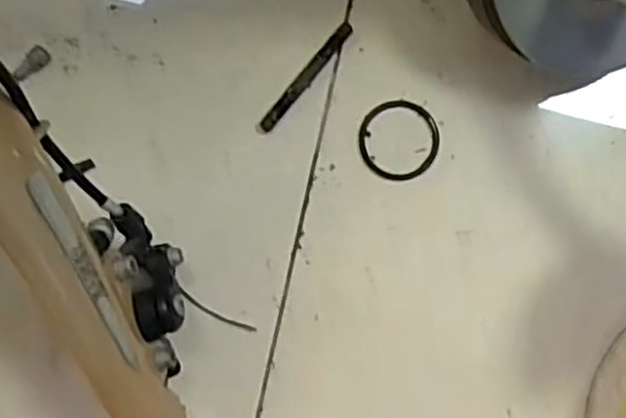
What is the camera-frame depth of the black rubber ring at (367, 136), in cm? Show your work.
Edge pixels: (357, 140), (440, 140)
Actual size across the line of sight ≈ 4.5 cm
Size in pixels = 440 - 357 = 83 px
Focal length ≈ 750 px
Depth = focal length · actual size / size in pixels = 750 · 4.5 / 83 = 40.7 cm
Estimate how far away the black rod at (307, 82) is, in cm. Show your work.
Edge pixels: (350, 24), (260, 132)
Actual size across the line of sight ≈ 7.4 cm
Size in pixels = √((350 - 260)² + (132 - 24)²) = 141 px
Depth = focal length · actual size / size in pixels = 750 · 7.4 / 141 = 39.4 cm
